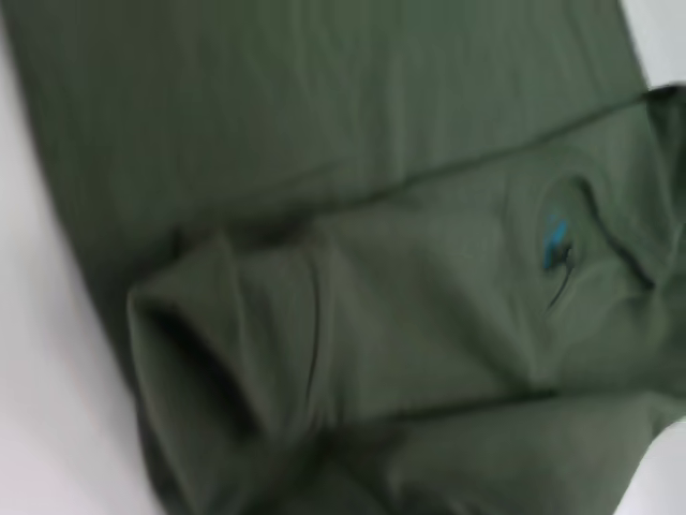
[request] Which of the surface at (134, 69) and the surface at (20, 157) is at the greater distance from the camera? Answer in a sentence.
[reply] Ranking the surface at (134, 69) and the surface at (20, 157) by depth, the farther comes out as the surface at (134, 69).
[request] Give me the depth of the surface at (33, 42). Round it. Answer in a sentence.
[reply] The camera sees the surface at (33, 42) at a depth of 20 cm.
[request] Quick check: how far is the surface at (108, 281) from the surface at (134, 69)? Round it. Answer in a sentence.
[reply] The segment joining the surface at (108, 281) and the surface at (134, 69) has a length of 7 cm.
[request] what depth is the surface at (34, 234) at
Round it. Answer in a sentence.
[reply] The z-distance from the camera to the surface at (34, 234) is 19 cm.
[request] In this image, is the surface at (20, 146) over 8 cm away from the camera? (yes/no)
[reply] Yes.
